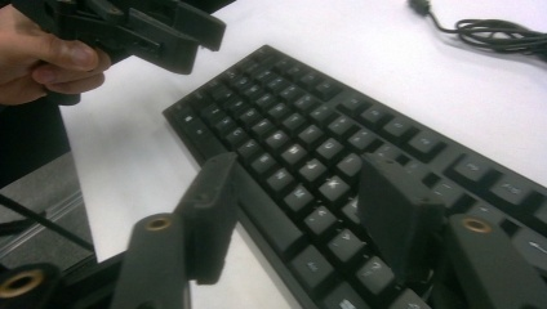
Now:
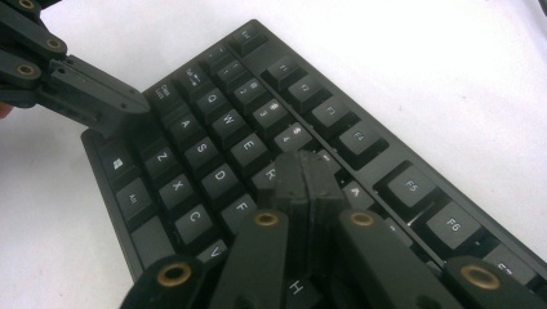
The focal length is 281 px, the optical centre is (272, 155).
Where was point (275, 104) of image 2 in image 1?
[280, 79]
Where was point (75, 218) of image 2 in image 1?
[160, 157]
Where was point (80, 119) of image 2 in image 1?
moved
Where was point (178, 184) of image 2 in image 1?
[227, 121]
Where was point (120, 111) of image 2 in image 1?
moved
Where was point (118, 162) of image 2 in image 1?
[188, 118]
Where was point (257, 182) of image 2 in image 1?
[271, 113]
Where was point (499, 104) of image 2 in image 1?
[412, 72]
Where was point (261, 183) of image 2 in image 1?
[274, 113]
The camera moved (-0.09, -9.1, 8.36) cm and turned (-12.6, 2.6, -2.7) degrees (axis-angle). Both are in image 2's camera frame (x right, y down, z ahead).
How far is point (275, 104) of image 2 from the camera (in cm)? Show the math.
In image 1: (280, 79)
Lens distortion: small
Corrected for the turn = (280, 79) rotated by (12.6, -2.6, 2.7) degrees = (273, 8)
Shift in y = 8 - 104 = -96 px
Pixels from centre = 8 - 155 = -147 px
Depth = (focal length · move down - pixels from centre · move ahead) / shift = (281 · (-9.1) - (-147) · 8.36) / (-96) = (-2557.1 - (-1228.92)) / (-96) = -1328.18 / (-96) = 13.8 cm
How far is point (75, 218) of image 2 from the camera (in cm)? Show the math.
In image 1: (160, 157)
Lens distortion: small
Corrected for the turn = (160, 157) rotated by (12.6, -2.6, 2.7) degrees = (143, 88)
Shift in y = 88 - 218 = -130 px
Pixels from centre = 88 - 155 = -67 px
Depth = (focal length · move down - pixels from centre · move ahead) / shift = (281 · (-9.1) - (-67) · 8.36) / (-130) = (-2557.1 - (-560.12)) / (-130) = -1996.98 / (-130) = 15.4 cm
